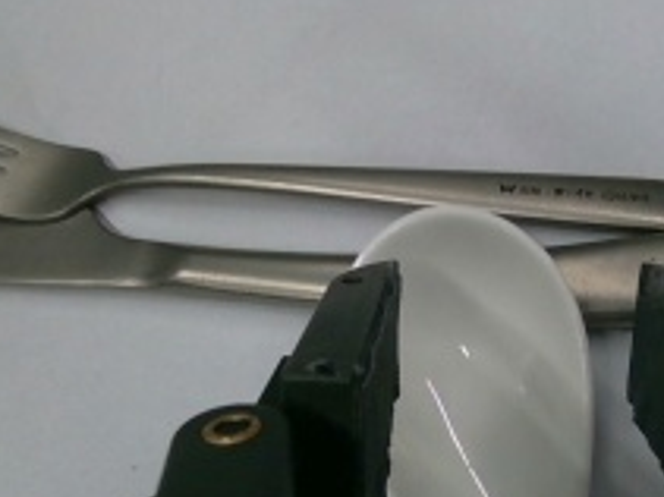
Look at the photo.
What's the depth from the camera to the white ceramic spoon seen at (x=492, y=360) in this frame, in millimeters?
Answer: ~103mm
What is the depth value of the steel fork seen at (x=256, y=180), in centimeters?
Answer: ~15.7cm
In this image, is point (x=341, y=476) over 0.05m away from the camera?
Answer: yes
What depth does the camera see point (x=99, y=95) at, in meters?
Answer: ~0.189m
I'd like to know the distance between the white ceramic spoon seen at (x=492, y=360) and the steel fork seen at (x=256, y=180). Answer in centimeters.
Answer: ~7.5cm
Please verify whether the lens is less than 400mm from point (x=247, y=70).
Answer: yes
